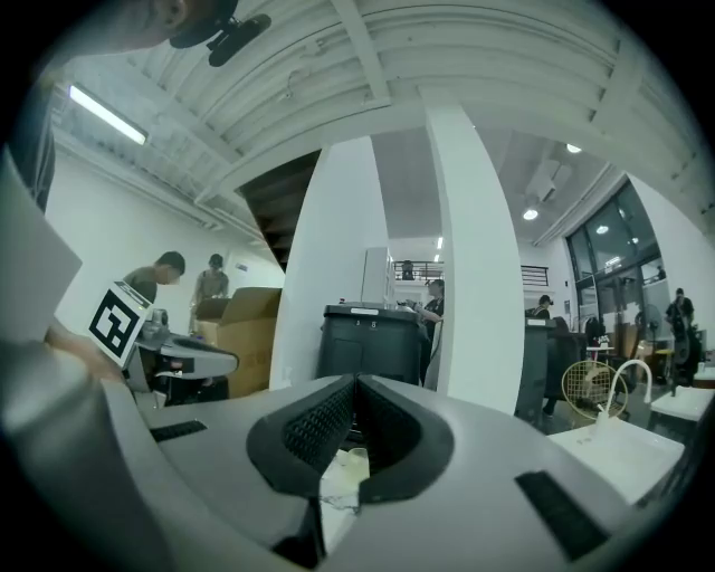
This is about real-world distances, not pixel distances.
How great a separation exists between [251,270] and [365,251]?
8.898 feet

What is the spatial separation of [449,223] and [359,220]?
1.450 meters

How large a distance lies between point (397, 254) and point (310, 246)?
18.530 ft

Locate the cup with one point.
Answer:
[349, 464]

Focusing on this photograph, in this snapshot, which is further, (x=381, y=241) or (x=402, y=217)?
(x=402, y=217)

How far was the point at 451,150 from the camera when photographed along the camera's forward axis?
0.535 metres

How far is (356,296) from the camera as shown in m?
1.869

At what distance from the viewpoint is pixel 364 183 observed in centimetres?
193.8

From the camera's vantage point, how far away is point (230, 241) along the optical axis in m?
2.794

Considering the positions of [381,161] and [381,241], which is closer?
[381,241]

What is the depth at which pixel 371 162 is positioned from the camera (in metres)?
2.161

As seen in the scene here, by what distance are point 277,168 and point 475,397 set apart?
7.455ft

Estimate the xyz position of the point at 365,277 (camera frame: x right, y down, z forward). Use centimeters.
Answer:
(9.3, -13.6, 201.0)

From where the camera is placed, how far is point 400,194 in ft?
14.955

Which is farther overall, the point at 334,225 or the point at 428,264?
the point at 428,264

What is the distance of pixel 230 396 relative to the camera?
0.720 meters

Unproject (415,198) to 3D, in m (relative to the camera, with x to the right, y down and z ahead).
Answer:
(1.713, -2.734, 4.583)

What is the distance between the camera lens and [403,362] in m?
0.756
